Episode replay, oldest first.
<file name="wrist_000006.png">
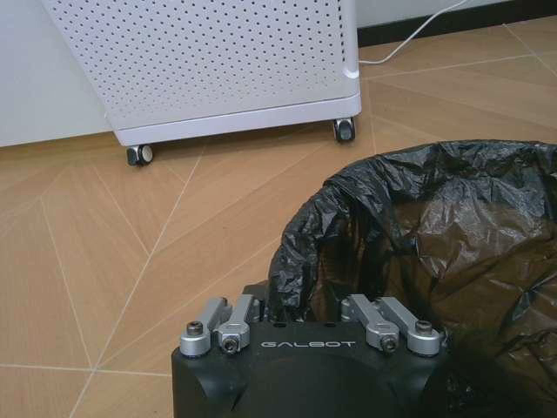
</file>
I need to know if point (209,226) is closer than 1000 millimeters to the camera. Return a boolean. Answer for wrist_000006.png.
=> true
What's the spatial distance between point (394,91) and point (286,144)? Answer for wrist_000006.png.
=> Roughly 320 millimeters in a straight line.
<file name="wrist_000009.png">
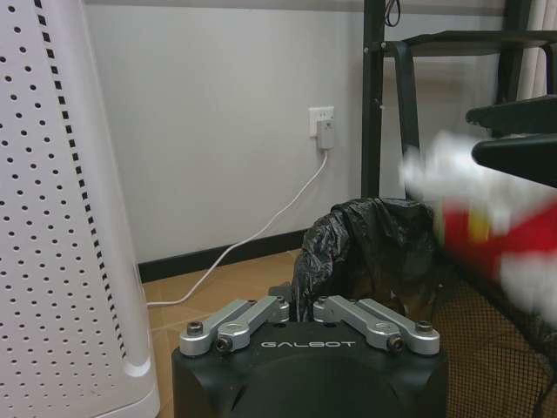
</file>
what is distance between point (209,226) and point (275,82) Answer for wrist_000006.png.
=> Around 302 millimeters, point to point.
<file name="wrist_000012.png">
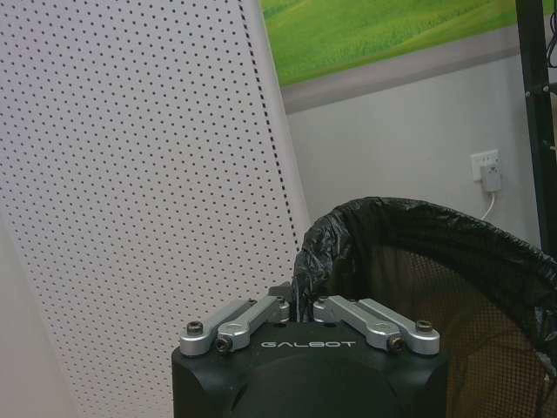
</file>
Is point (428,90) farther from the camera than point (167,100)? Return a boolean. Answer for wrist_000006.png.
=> true
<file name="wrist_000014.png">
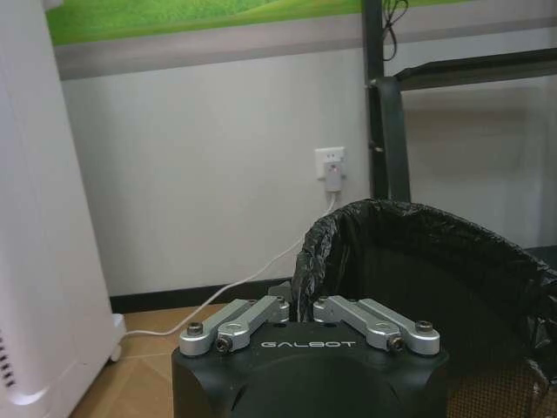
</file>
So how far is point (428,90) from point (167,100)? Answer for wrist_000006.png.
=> Around 604 millimeters.
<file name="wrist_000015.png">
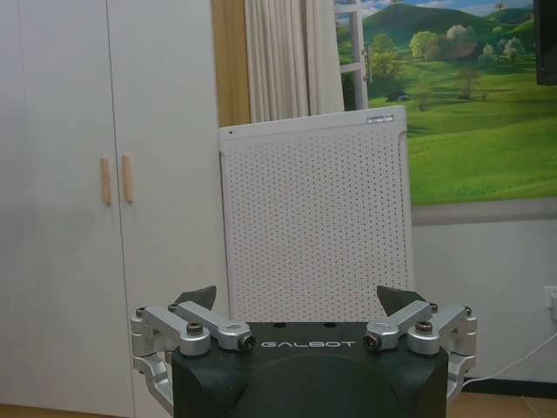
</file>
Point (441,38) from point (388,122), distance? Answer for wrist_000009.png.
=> About 365 millimeters, straight-line.
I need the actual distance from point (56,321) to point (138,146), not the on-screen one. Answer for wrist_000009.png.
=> Best guess: 571 millimeters.
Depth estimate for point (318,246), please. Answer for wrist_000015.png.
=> 987 millimeters or so.
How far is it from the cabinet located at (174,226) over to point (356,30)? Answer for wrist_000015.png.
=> Somewhere around 1103 millimeters.
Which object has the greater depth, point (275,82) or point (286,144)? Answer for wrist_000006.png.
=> That's point (286,144).
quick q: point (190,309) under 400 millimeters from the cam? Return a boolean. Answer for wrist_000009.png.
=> false
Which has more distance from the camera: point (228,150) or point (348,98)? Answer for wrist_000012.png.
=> My answer is point (348,98).
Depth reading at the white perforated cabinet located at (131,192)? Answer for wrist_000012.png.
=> I'd say 593 millimeters.
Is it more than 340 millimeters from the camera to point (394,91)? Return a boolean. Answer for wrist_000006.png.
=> true
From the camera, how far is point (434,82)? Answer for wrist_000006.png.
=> Approximately 840 millimeters.
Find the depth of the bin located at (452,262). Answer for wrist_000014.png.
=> The bin located at (452,262) sits about 268 millimeters away.
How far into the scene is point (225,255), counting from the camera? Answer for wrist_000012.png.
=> Estimated at 606 millimeters.
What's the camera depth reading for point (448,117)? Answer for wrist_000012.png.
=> Somewhere near 1040 millimeters.
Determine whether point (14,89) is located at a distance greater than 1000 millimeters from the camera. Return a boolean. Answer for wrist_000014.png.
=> false
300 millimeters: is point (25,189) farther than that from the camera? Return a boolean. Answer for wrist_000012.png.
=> true
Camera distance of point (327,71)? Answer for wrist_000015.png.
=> Around 1319 millimeters.
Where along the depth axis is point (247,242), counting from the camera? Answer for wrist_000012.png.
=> That's 599 millimeters.
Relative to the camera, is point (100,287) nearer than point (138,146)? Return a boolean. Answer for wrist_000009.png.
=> true
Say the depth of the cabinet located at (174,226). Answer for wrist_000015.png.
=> About 1151 millimeters from the camera.
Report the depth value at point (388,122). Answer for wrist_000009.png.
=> Somewhere near 1126 millimeters.
